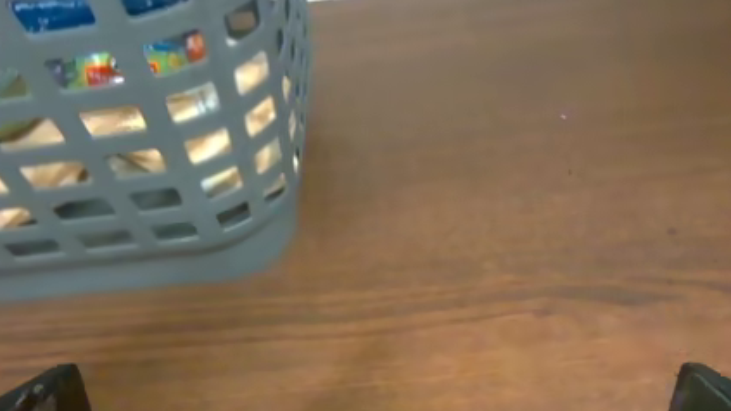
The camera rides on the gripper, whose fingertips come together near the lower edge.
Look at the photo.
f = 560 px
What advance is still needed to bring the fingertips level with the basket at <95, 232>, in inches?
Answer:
Approximately 6.6 in.
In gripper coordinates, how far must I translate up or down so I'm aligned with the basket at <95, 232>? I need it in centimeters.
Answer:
Down by 6.3 cm.
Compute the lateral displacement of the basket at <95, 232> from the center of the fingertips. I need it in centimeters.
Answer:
Left by 14.3 cm.
